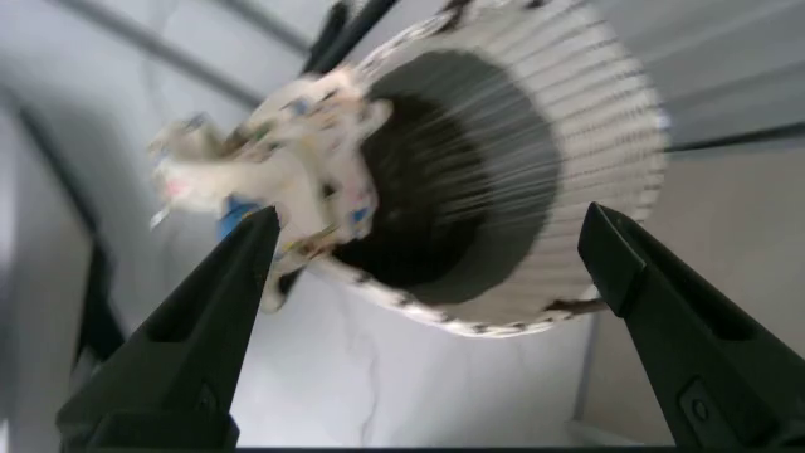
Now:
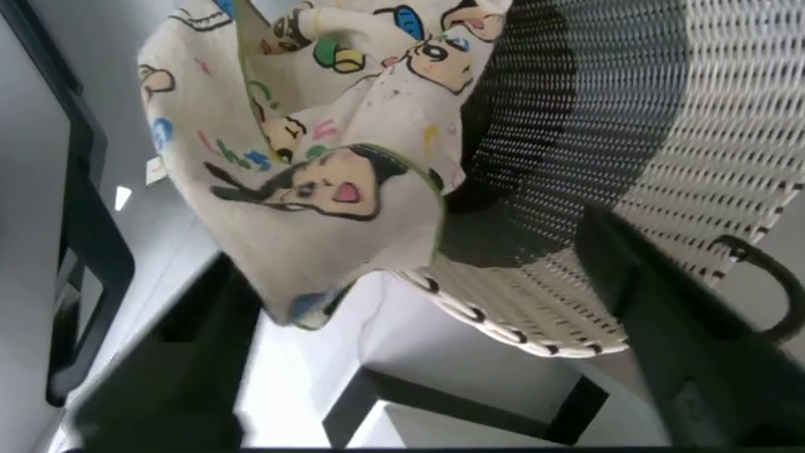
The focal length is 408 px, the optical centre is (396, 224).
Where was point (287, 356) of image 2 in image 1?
out of view
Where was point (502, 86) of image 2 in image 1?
[432, 183]
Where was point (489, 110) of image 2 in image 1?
[428, 204]
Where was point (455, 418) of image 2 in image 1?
out of view
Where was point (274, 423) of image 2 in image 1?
out of view
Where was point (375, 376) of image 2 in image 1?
out of view
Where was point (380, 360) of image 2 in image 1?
out of view
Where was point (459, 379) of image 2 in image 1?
out of view
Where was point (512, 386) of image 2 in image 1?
out of view
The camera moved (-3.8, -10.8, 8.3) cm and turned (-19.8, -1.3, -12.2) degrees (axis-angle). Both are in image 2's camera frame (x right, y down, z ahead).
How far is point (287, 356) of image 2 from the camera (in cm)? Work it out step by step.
Same point in image 1: out of view, so can't triangulate
Depth by eye ≈ 75.1 cm
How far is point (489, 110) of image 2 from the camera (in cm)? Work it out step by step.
Same point in image 1: (428, 204)
Lens distortion: small
With the camera's turn undone = (428, 204) rotated by (19.8, 1.3, 12.2) degrees = (460, 64)
Shift in y = 64 − 110 = -46 px
Pixels from centre = 64 − 224 = -160 px
Depth = (focal length × move down − pixels from centre × move ahead) ÷ shift = (408 × (-10.8) − (-160) × 8.3) ÷ (-46) = (-4406.4 − (-1328)) ÷ (-46) = -3078.4 ÷ (-46) = 66.9 cm
